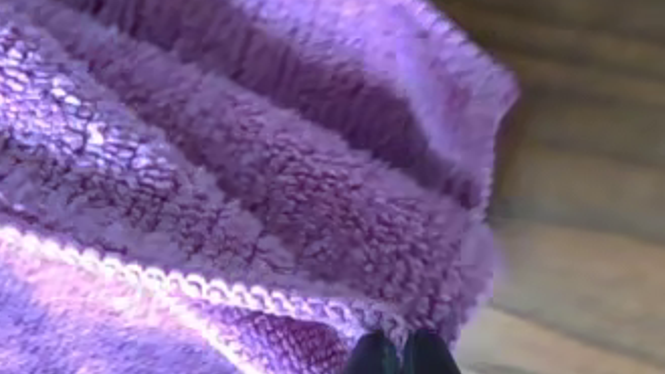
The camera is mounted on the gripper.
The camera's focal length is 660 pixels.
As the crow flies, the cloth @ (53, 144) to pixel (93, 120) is 0.9 cm.
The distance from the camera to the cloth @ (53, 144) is 12.1 cm.
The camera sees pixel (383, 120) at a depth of 12.3 cm.
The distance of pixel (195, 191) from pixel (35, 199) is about 2.8 cm.
